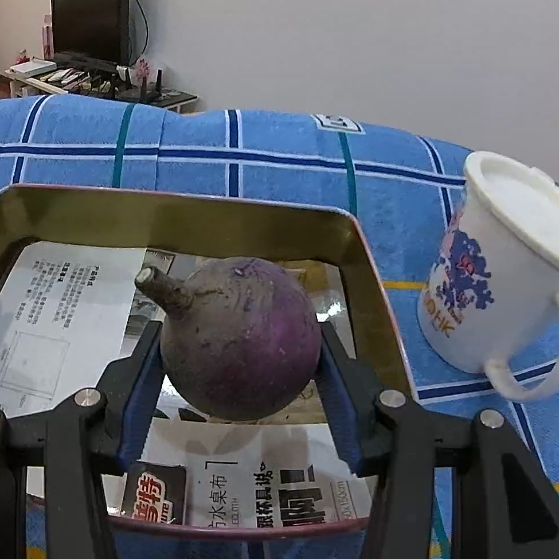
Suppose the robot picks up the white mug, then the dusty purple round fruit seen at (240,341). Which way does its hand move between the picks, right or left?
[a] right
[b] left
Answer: b
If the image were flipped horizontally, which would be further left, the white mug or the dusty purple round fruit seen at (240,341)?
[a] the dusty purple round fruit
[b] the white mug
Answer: b
